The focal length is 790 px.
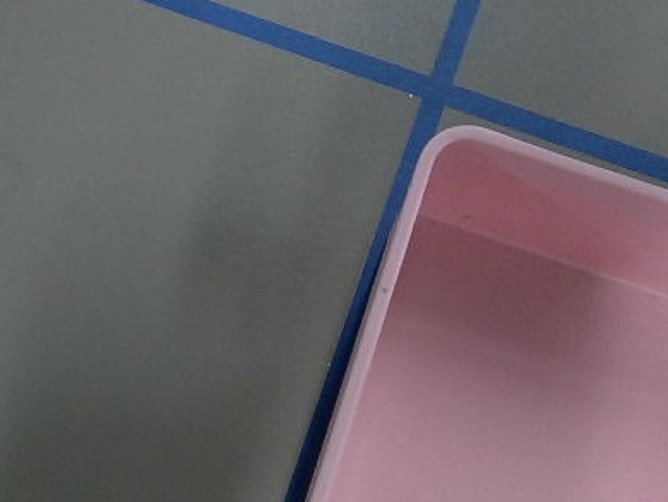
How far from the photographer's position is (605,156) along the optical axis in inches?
13.48

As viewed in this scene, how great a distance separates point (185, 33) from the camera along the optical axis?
1.093ft

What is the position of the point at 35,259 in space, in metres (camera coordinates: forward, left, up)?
(0.321, 0.123, -0.004)

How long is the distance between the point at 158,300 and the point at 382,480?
0.375 feet

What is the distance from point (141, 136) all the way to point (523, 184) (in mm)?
160

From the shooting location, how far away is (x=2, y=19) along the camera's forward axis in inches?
12.92

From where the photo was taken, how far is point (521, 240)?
0.325 meters

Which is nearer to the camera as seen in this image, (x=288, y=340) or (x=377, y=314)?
(x=377, y=314)

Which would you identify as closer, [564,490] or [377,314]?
[377,314]

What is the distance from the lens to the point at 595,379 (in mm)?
331

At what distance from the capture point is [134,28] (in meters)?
0.332

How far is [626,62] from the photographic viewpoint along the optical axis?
345 mm

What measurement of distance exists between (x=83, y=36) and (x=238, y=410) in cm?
17.1

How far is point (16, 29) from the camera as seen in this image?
1.077 feet

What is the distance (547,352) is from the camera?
33.1cm

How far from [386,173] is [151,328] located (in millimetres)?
116

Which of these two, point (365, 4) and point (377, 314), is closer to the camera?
point (377, 314)

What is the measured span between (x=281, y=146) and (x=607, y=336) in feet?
0.506

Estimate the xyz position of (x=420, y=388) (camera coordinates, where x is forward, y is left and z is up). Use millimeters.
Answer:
(326, -34, -55)

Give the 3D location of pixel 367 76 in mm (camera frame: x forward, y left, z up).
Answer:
(337, -14, 75)

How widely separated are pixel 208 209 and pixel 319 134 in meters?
0.057
